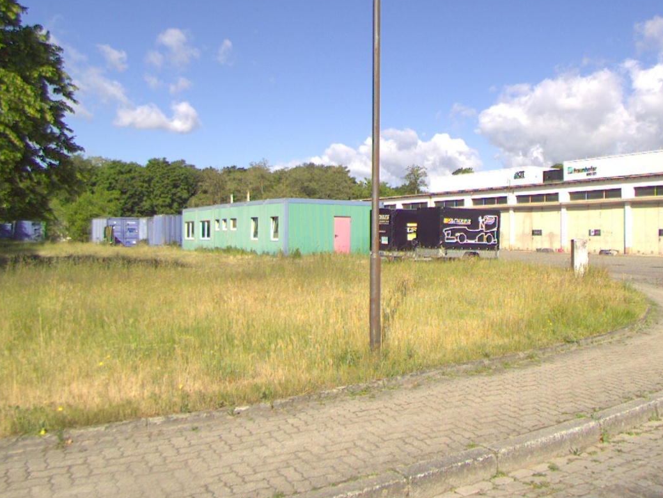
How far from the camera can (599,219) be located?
4833 cm

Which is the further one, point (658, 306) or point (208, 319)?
point (658, 306)

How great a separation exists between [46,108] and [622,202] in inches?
1693

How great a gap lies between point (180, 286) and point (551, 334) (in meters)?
7.47

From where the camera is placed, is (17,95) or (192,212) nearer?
(17,95)

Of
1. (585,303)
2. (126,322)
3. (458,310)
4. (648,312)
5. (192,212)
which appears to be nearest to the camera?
(126,322)

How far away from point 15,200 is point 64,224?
52.4 metres

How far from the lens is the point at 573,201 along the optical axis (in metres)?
50.4

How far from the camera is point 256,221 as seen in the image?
111 ft

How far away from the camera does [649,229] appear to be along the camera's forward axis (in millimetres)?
44515

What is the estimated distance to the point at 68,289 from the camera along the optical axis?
10938 mm

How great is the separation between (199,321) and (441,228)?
1777 centimetres

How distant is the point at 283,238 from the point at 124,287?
1962 cm

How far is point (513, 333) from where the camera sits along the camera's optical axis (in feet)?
25.5

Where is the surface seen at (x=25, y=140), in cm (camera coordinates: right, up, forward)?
(-734, 252, 1526)

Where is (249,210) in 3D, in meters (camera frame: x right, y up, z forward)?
(-4.51, 2.01, 34.56)

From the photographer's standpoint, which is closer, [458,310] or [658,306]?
[458,310]

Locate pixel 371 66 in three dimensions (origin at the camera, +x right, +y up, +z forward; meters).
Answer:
(0.42, 1.83, 6.49)

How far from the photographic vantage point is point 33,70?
1425cm

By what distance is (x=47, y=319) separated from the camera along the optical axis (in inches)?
318

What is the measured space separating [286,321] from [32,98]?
8.75 m

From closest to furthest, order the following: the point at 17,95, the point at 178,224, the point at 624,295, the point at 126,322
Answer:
1. the point at 126,322
2. the point at 624,295
3. the point at 17,95
4. the point at 178,224

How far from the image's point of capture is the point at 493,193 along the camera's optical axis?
58.6m
